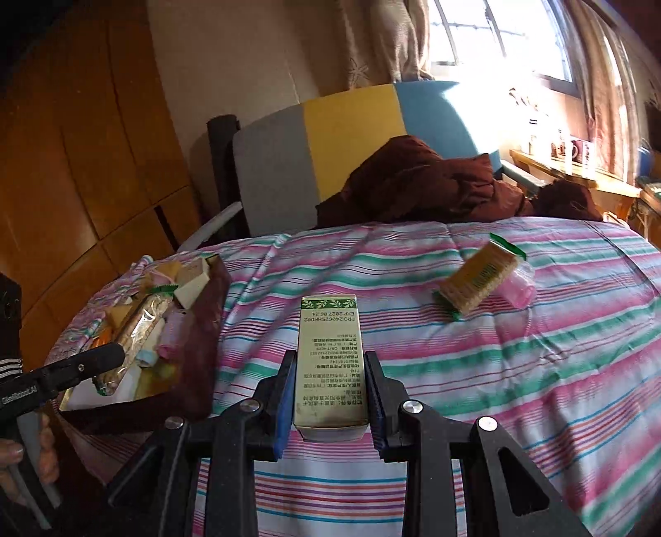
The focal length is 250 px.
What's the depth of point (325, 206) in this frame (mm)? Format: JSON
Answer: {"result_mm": 631}
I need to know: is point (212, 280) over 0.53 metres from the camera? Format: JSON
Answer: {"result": false}
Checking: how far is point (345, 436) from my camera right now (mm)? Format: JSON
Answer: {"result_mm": 102}
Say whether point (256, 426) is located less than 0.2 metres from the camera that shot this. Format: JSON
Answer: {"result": true}
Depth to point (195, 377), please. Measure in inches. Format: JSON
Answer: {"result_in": 8.0}
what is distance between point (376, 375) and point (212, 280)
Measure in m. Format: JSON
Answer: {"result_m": 0.297}
